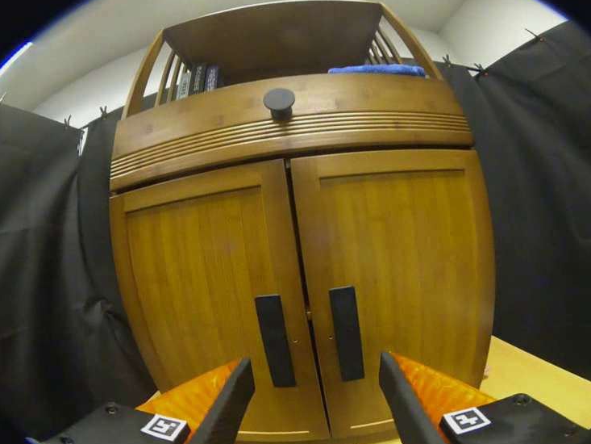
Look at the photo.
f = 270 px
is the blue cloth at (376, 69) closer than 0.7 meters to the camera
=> Yes
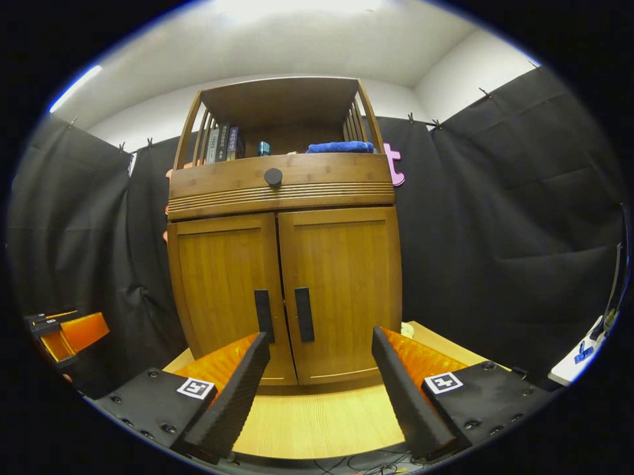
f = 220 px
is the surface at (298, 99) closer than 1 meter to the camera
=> Yes
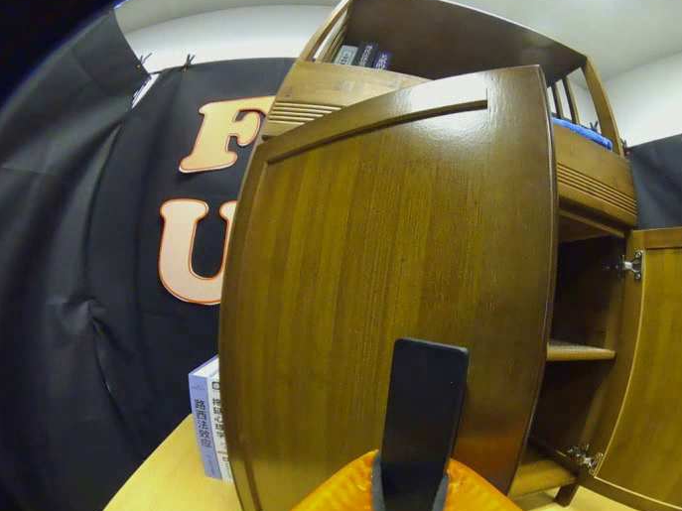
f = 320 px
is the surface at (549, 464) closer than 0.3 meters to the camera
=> No
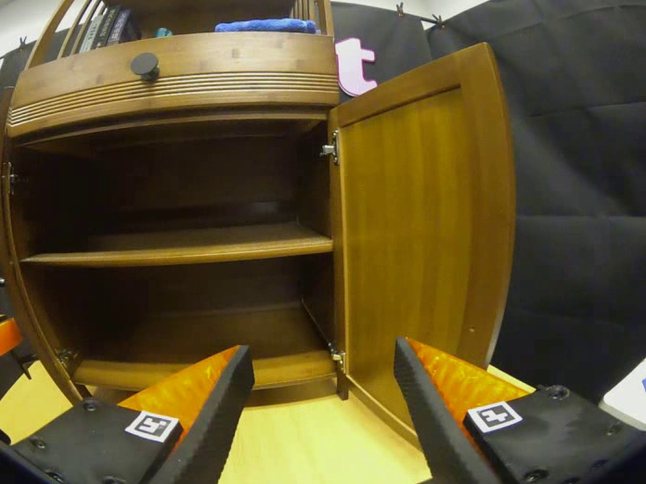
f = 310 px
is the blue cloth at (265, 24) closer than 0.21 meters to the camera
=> No
